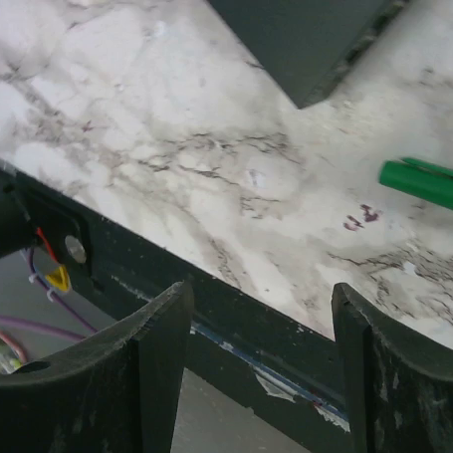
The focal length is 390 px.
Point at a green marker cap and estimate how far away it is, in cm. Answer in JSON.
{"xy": [443, 186], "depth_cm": 15.8}
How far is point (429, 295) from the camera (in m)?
0.194
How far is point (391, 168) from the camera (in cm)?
16.7
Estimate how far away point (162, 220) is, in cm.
28.7
